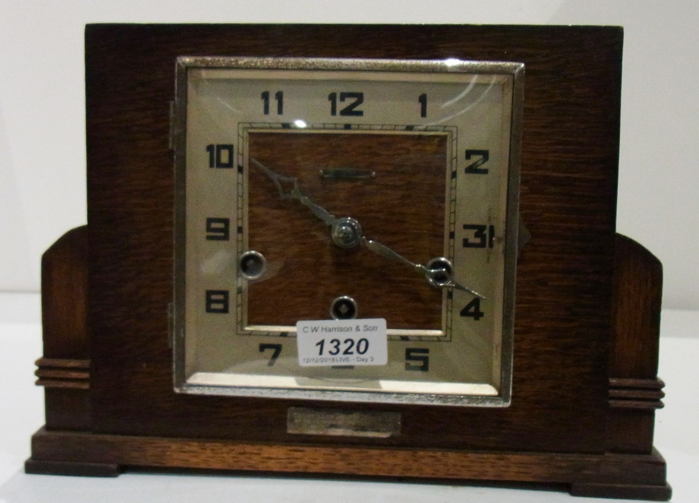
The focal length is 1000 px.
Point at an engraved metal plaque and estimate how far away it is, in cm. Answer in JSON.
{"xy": [342, 423], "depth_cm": 49.9}
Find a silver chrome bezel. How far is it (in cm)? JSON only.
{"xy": [347, 67], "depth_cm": 48.8}
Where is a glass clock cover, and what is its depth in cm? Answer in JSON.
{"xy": [347, 225], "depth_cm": 49.7}
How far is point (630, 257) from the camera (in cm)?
49.3
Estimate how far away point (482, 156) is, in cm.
49.6
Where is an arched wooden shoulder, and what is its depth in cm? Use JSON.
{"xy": [635, 347], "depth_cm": 49.7}
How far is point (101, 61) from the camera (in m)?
0.492
